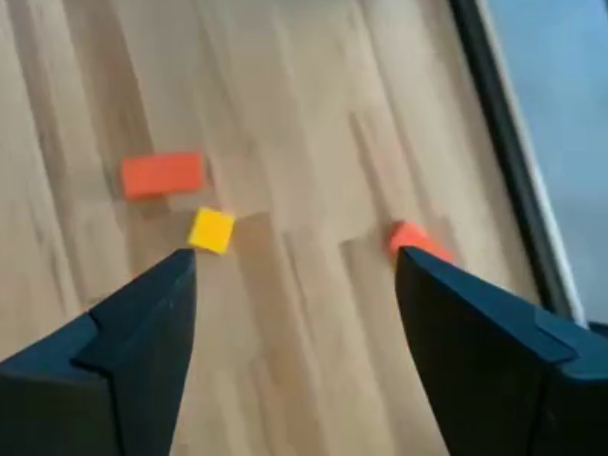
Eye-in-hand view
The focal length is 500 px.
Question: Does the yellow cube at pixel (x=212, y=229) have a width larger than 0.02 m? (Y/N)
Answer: Y

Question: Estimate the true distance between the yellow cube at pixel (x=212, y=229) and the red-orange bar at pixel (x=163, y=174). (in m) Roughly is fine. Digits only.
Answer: 0.06

